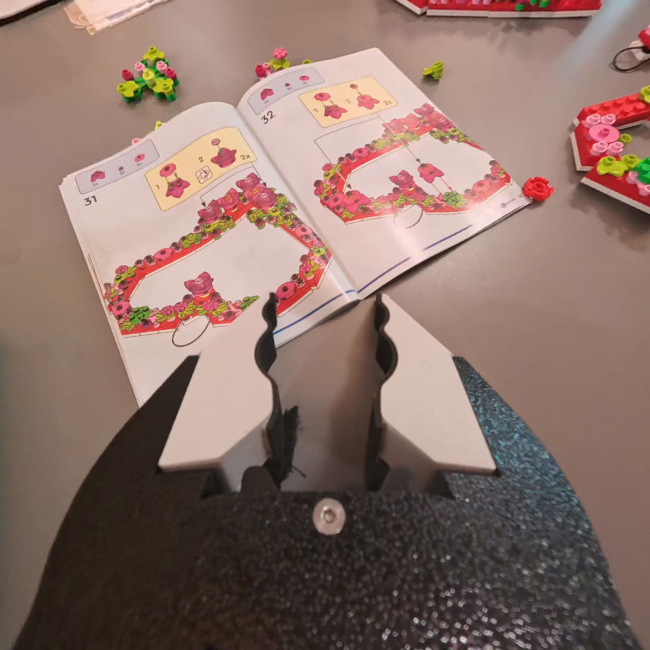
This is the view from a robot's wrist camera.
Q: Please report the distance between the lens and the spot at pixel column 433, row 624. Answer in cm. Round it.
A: 4 centimetres or so.
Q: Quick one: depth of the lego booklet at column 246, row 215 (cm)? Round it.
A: Estimated at 17 centimetres.
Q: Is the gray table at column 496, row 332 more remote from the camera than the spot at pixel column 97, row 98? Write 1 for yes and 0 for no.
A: 0
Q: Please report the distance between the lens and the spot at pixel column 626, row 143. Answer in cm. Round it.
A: The spot at pixel column 626, row 143 sits about 18 centimetres away.
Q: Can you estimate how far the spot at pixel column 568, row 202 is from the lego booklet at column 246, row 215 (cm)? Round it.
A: ~20 centimetres
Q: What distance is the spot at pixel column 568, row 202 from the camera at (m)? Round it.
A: The depth is 0.17 metres.
